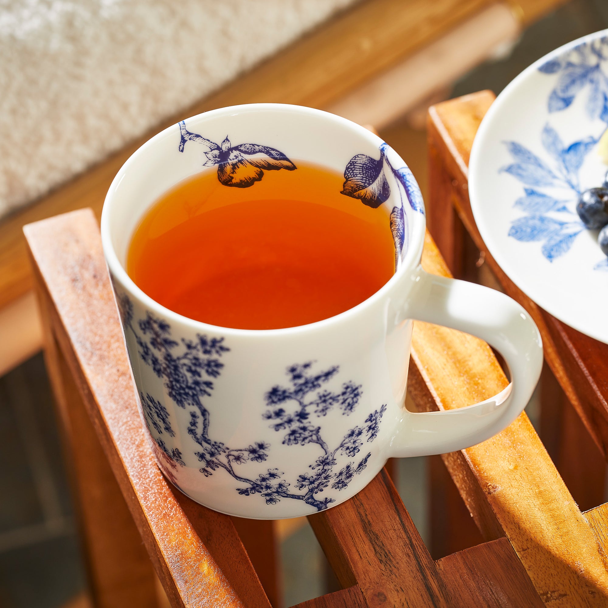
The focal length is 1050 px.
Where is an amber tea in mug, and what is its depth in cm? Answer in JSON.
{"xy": [262, 250], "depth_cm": 31.7}
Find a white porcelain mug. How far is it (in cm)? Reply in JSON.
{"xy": [311, 371], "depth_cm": 26.2}
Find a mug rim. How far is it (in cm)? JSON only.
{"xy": [232, 332], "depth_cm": 25.4}
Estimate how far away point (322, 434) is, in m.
0.280
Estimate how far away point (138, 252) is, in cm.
30.2
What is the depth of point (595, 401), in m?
0.347
